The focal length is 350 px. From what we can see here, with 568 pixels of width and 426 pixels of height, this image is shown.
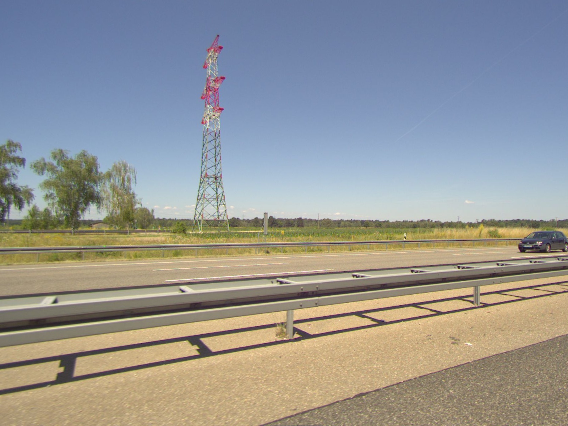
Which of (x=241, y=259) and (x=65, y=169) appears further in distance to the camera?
(x=65, y=169)

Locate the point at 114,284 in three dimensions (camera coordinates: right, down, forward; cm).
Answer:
(-441, 178, 932)

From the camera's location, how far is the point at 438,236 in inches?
1263

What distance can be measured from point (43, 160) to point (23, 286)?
40305 mm

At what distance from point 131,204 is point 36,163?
49.2 feet

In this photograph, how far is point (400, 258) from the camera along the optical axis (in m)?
16.3

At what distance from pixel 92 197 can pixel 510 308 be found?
47765mm

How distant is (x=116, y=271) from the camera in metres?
12.7

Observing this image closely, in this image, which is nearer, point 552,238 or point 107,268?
point 107,268

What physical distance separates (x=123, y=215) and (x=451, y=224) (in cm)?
4515

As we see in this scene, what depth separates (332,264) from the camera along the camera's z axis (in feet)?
46.0

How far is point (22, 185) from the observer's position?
119ft

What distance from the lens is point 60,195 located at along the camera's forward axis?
4143 centimetres

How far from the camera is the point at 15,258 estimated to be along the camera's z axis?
19.5 m

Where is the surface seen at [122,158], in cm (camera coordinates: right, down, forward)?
(-2447, -792, 5446)

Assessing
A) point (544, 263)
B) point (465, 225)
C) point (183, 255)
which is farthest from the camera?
point (465, 225)

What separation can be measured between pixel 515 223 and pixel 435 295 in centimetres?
5207

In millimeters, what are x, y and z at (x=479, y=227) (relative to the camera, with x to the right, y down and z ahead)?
(23008, 1606, 40053)

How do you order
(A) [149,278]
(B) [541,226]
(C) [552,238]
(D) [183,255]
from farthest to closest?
(B) [541,226] > (C) [552,238] > (D) [183,255] > (A) [149,278]

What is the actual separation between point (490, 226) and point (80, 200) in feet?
167

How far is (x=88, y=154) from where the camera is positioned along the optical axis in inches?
1792

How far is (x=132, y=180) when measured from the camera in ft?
180

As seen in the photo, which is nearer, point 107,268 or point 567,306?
point 567,306
